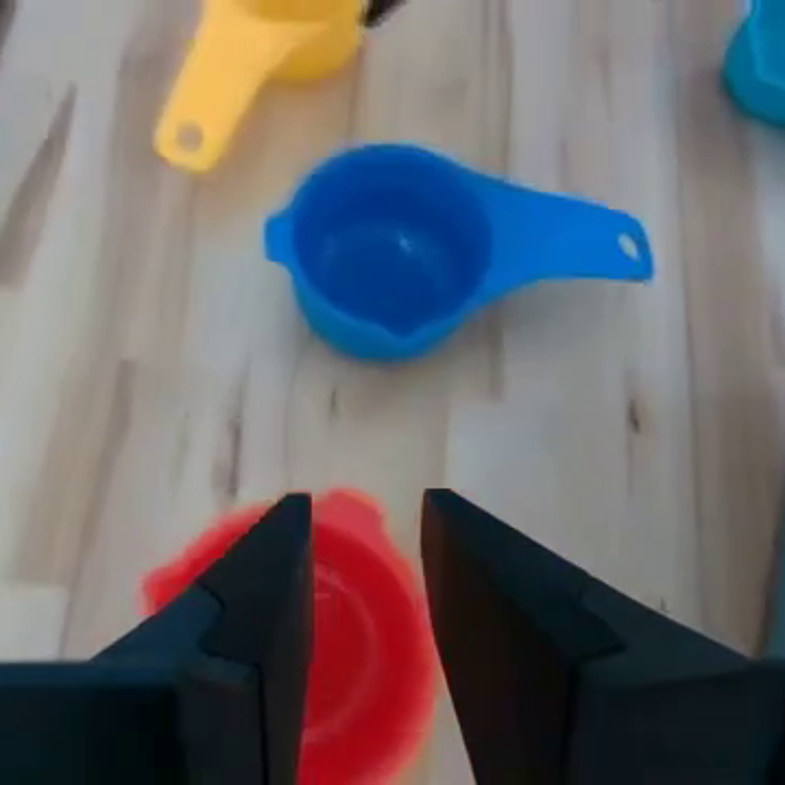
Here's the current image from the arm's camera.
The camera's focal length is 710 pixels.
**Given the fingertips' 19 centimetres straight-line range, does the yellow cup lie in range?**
No

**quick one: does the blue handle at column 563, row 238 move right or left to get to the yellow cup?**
Left

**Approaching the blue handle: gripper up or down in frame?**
Up

